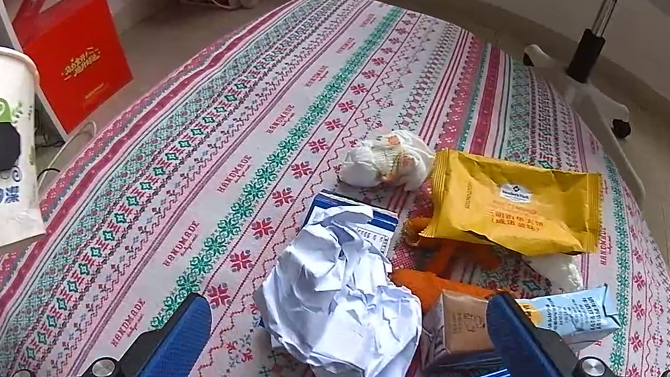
Compared with the light blue drink carton at (566, 317), is the crumpled white paper at (342, 310) further right or left in the photo? left
To get the wadded white tissue to the crumpled white paper at (342, 310), which way does it have to go in the frame: down or up? down
The light blue drink carton at (566, 317) stays where it is. Does the wadded white tissue need to move up or down in the image to get there? down
Is the 2 cm opening of the gripper too small for the wadded white tissue? Yes
With respect to the light blue drink carton at (566, 317), is the wadded white tissue on the right or the left as seen in the photo? left
